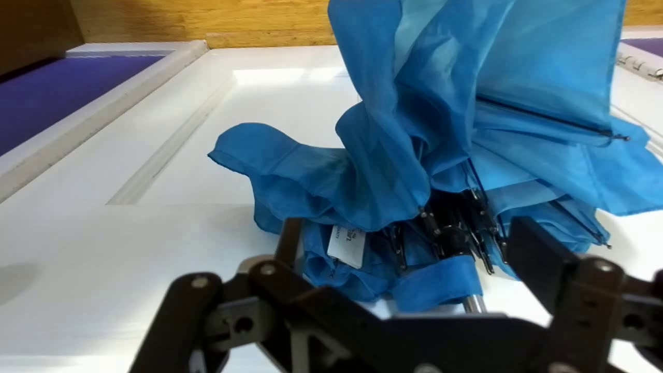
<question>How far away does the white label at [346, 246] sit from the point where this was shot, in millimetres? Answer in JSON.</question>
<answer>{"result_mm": 285}</answer>
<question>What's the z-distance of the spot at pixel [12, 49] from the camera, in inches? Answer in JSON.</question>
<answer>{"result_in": 34.2}</answer>
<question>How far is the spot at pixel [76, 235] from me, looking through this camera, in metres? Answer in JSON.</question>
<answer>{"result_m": 0.370}</answer>
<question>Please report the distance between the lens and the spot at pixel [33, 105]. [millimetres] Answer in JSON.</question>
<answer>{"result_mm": 703}</answer>
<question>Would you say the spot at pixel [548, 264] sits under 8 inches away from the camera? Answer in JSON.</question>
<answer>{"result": true}</answer>
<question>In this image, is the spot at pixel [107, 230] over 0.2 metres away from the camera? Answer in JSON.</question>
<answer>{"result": true}</answer>
